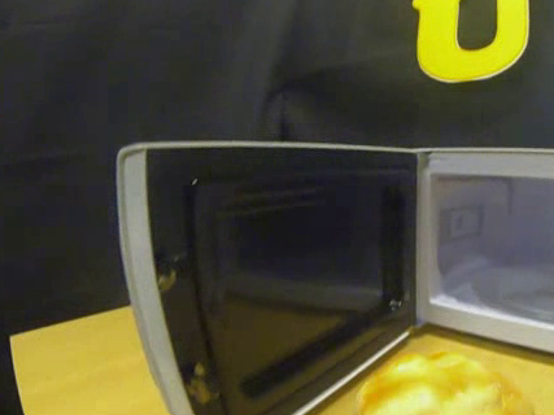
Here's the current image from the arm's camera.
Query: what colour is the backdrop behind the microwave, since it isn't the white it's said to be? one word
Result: black
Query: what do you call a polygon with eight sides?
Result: an octagon
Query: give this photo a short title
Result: open microwave on a table
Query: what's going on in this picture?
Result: a microwave stands with its door swung open on a wood-coloured surface, with a lumpy yellowish thing in front and a dark cloth with a yellow shape on it behind.
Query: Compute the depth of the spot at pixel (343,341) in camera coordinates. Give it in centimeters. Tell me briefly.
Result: It's about 36.5 cm away.
